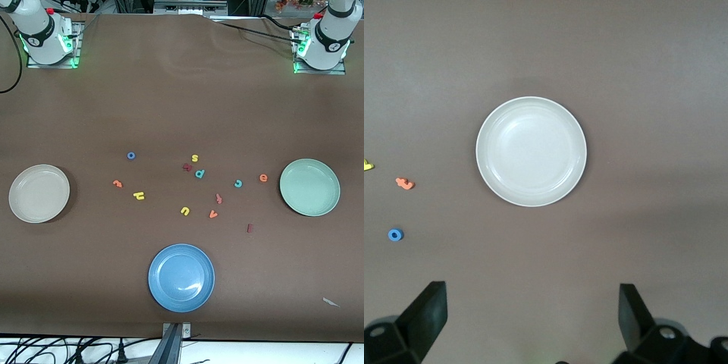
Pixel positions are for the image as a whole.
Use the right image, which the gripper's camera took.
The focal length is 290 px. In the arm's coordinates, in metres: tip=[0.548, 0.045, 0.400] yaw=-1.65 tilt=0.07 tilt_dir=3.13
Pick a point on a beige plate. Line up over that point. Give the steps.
Beige plate: pixel (531, 151)
Going straight down, the gripper lands at: (545, 174)
Gap right in the picture ≈ -0.027 m
Gap up in the picture ≈ 0.044 m
Picture right, in the arm's axes = (cos(yaw), sin(yaw)) = (cos(-1.65), sin(-1.65)) = (-0.079, -0.997)
Picture up, in the arm's axes = (-sin(yaw), cos(yaw)) = (0.997, -0.079)
Move = gap right × picture right + gap up × picture up = -0.027 × (-0.079, -0.997) + 0.044 × (0.997, -0.079) = (0.046, 0.023) m
Goal = tip + move = (0.548, 0.045) + (0.046, 0.023) = (0.594, 0.068) m
Length of the move = √(0.046² + 0.023²) = 0.051 m
Already lined up (within 0.02 m)? 0.051 ≥ 0.02, so no
